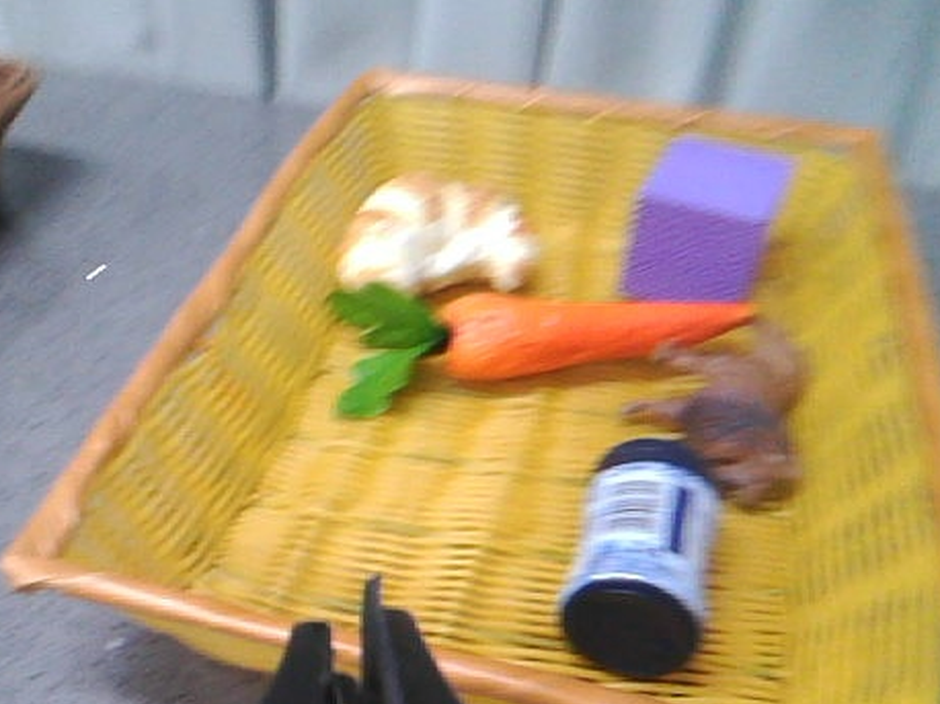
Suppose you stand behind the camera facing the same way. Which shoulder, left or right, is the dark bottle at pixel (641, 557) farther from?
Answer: left
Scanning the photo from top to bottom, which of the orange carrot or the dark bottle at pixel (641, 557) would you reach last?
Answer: the dark bottle
